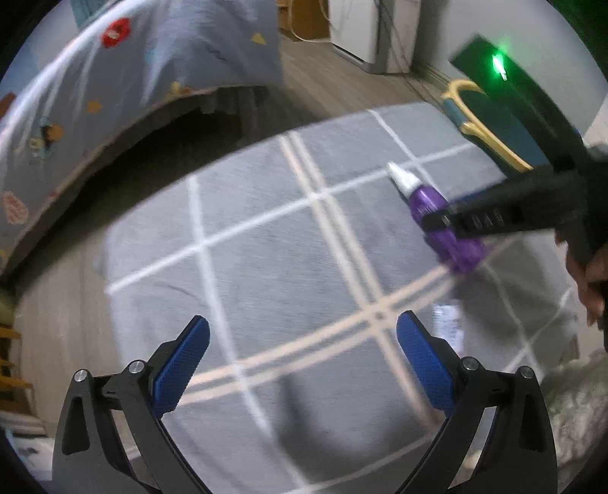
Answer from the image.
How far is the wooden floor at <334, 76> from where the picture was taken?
28.8in
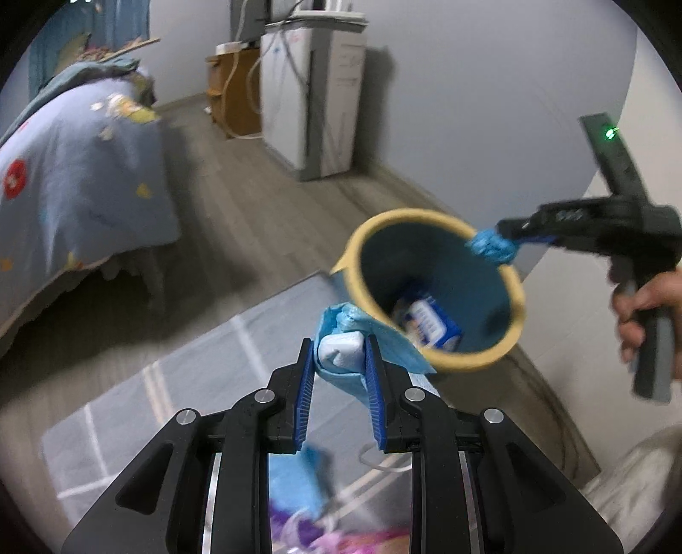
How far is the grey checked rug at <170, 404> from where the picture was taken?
8.4in
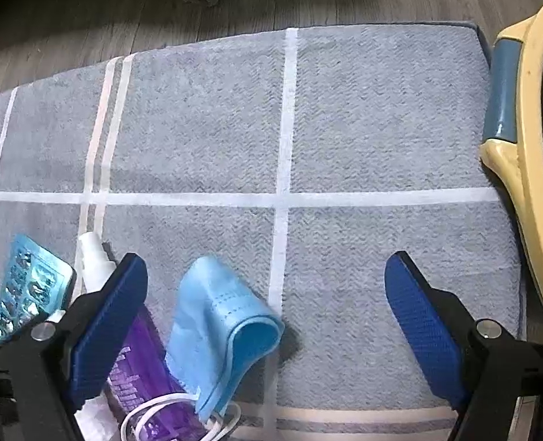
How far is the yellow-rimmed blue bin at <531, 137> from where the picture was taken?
5.1in
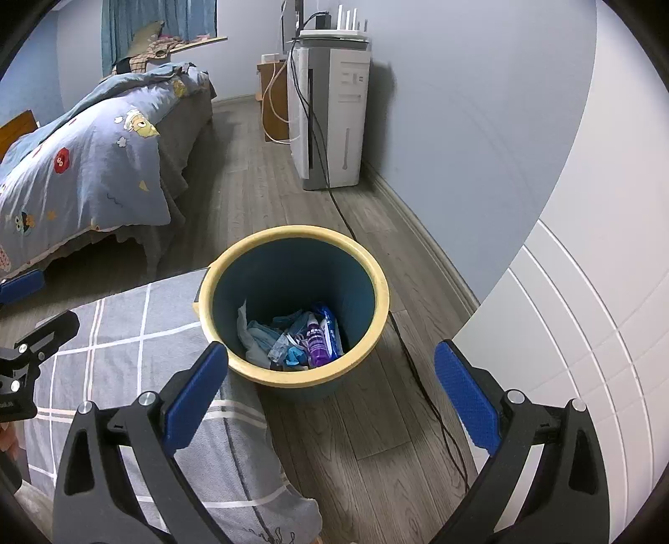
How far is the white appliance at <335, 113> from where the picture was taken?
30.3in
